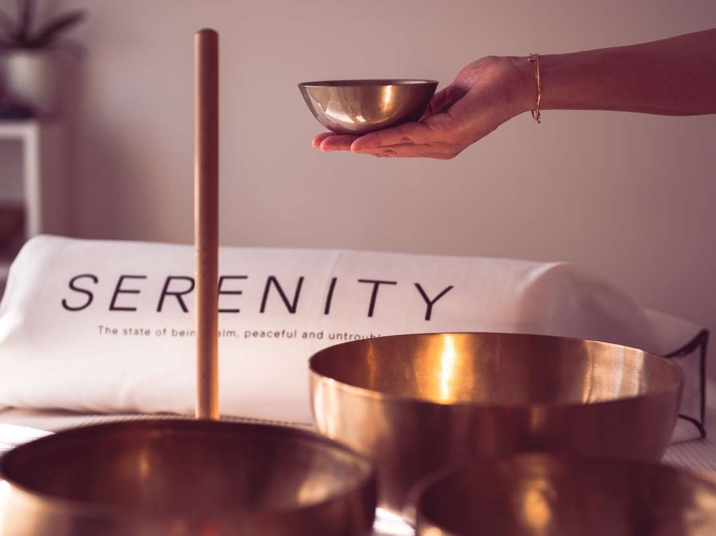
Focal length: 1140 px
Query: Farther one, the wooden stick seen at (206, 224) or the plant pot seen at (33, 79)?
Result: plant pot
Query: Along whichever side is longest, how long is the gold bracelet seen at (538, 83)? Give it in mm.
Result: 68
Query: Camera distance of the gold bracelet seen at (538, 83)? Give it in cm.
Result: 108.6
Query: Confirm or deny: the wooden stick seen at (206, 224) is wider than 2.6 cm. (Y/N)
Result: N
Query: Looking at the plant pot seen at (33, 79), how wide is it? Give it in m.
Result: 0.126
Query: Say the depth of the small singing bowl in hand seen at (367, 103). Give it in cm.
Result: 96.9
